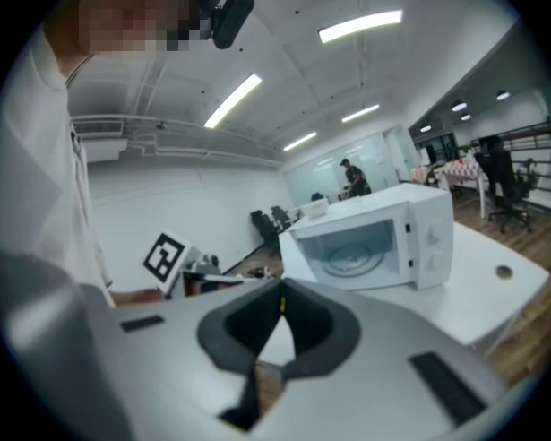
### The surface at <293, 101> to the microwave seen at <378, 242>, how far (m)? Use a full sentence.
The distance separating the surface at <293, 101> and the microwave seen at <378, 242> is roughly 4.4 metres.

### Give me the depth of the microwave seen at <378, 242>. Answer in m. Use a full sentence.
The camera's distance to the microwave seen at <378, 242> comes out to 0.5 metres.

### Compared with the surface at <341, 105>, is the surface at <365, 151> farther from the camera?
yes

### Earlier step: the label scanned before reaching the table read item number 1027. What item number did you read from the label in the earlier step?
Item number 1027

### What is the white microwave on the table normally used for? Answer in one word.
Heating

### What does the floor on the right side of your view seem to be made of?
Wood or wood-look planks

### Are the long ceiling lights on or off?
The long ceiling lights are on.

